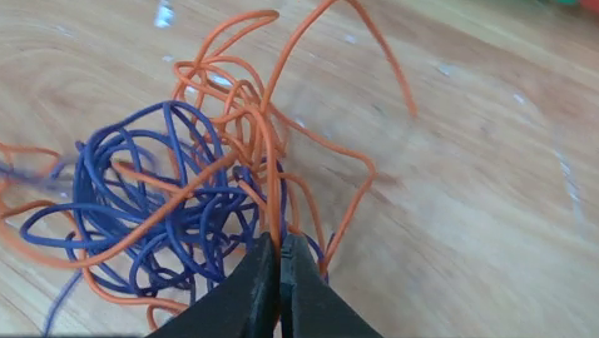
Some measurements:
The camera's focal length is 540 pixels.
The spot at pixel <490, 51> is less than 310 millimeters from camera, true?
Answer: yep
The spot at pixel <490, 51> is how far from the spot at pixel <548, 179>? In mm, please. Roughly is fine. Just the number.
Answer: 54
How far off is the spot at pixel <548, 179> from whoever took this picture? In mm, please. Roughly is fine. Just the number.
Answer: 192
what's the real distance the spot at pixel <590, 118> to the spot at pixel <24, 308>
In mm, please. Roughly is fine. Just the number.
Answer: 226
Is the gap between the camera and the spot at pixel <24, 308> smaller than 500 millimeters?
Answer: yep
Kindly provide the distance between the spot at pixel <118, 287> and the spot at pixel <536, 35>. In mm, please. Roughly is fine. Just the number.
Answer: 185
